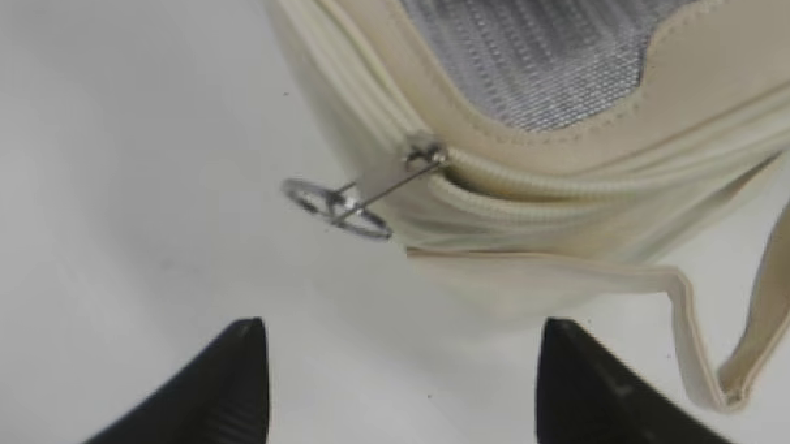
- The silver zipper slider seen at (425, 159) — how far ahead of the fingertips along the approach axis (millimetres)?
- 36 millimetres
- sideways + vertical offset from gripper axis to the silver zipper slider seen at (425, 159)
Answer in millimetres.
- Right by 6 millimetres, up by 32 millimetres
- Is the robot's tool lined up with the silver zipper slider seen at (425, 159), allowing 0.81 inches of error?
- No
